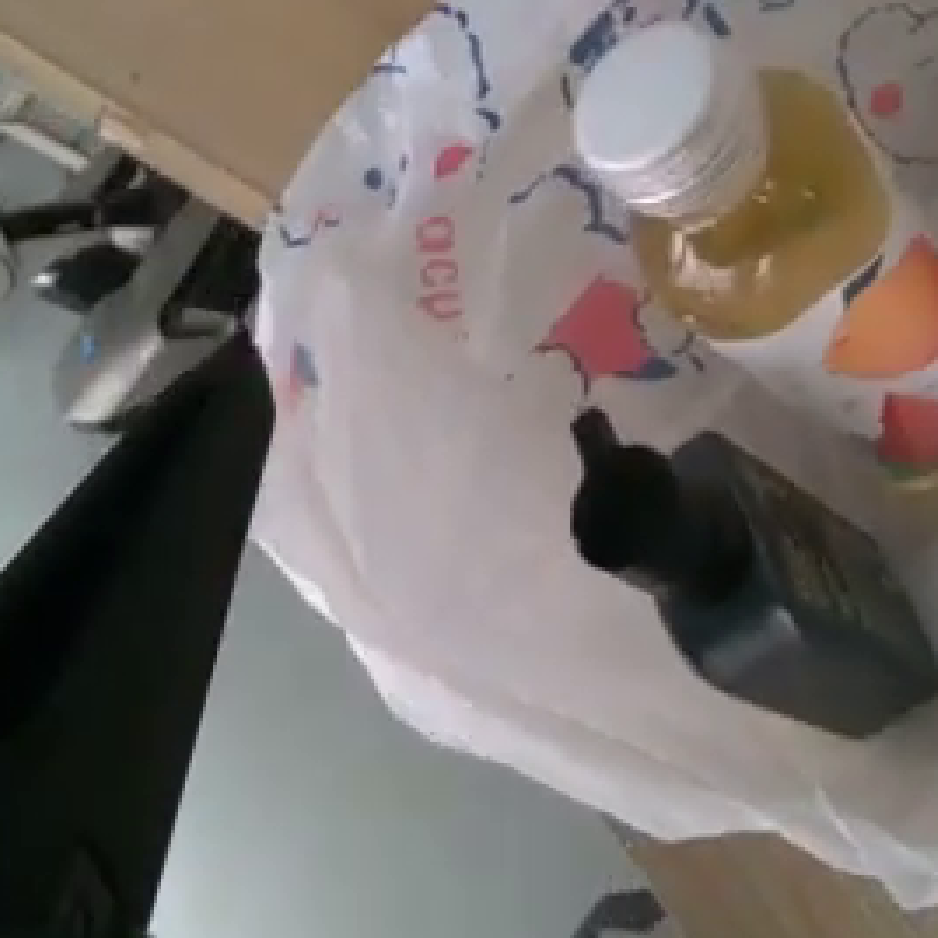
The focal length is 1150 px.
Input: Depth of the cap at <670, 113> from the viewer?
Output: 24.5 centimeters.
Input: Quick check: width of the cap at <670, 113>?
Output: 4.4 centimeters.
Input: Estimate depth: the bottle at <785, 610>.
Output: 27.2 centimeters.
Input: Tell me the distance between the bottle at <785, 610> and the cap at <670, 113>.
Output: 11.7 centimeters.
